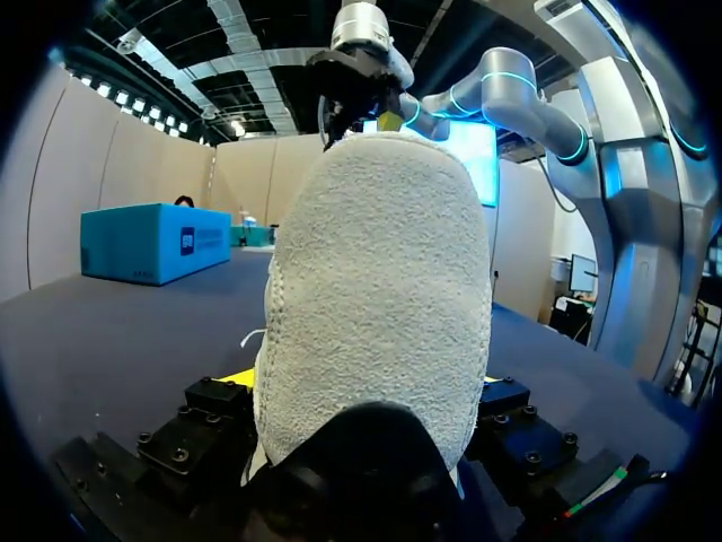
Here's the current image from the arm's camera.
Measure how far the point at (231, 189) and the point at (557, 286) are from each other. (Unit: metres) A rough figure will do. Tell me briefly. The real-world distance between the point at (231, 189) and the point at (557, 286) is approximately 3.9m.
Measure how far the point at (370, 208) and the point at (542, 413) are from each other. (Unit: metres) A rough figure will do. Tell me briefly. The real-world distance between the point at (370, 208) and the point at (542, 413) is approximately 0.2m.
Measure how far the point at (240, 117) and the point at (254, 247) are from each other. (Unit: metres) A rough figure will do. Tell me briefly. The real-world distance between the point at (240, 117) and the point at (254, 247) is approximately 4.6m.
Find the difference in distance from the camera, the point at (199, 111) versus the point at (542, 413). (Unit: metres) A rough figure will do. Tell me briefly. Behind the point at (542, 413), at a greater camera distance, sits the point at (199, 111), by 3.4m.
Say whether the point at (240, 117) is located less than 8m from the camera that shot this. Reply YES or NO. YES
